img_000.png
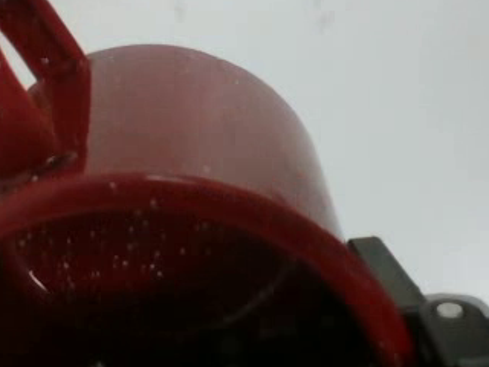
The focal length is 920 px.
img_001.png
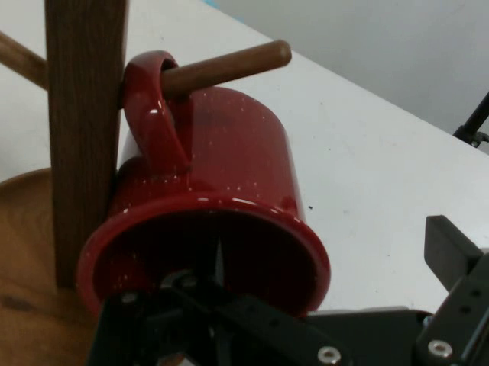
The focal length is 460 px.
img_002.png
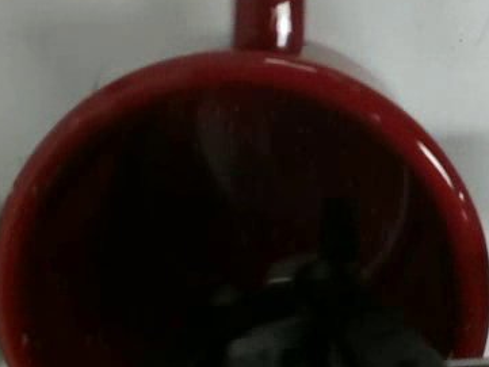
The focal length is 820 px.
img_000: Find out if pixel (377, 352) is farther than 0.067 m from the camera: yes
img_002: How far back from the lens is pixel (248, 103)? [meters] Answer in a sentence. The depth is 0.238 m.
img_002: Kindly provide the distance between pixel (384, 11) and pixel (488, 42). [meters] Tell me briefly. Straight line: 0.032 m.
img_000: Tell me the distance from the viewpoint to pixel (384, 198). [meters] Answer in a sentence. I'd say 0.396 m.
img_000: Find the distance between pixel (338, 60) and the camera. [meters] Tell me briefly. Depth: 0.410 m.
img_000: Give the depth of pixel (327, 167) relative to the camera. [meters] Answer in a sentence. That's 0.400 m.
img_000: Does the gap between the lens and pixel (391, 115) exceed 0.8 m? no
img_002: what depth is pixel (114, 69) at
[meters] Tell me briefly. Estimated at 0.240 m.
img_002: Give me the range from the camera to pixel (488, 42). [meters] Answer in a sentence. I'd say 0.229 m.
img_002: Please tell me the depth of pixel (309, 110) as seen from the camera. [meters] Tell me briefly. 0.238 m, roughly.
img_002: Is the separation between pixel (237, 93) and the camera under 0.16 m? no
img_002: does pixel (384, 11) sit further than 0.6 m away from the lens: no
